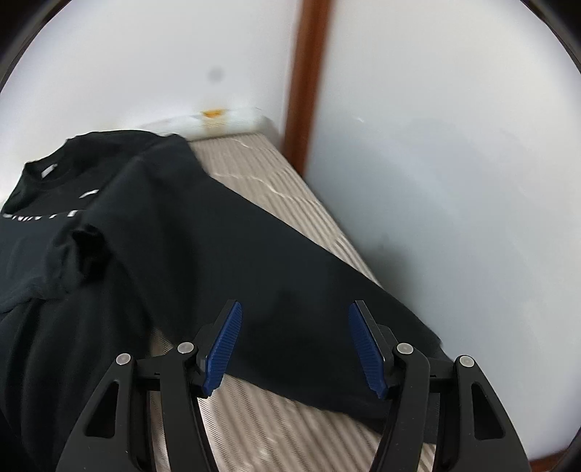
point 458,279 depth estimate	23.4 cm.
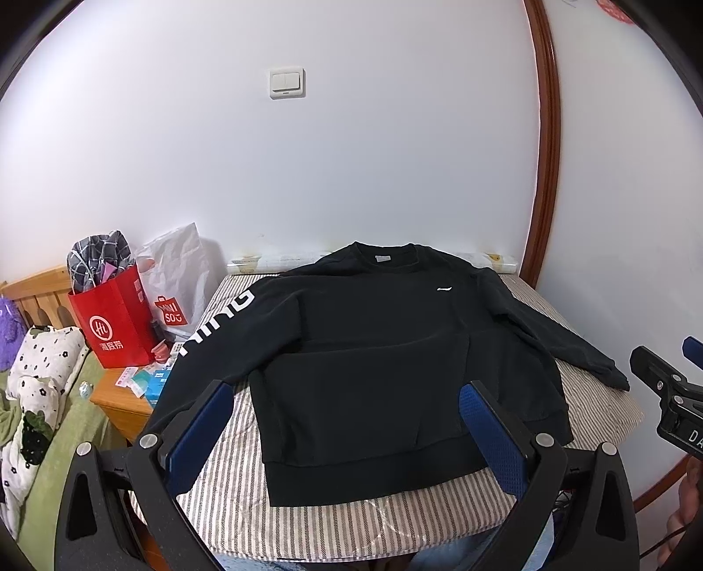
point 274,283 depth estimate	58.6 cm.
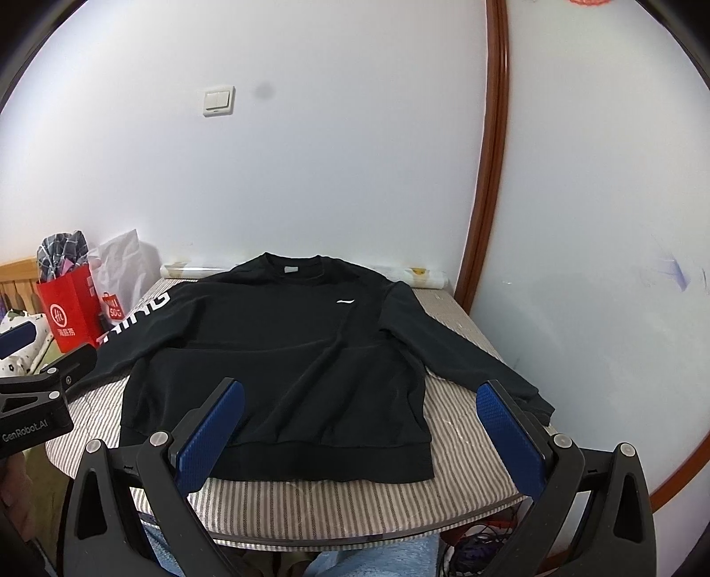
point 451,144 depth estimate	67.9 cm.
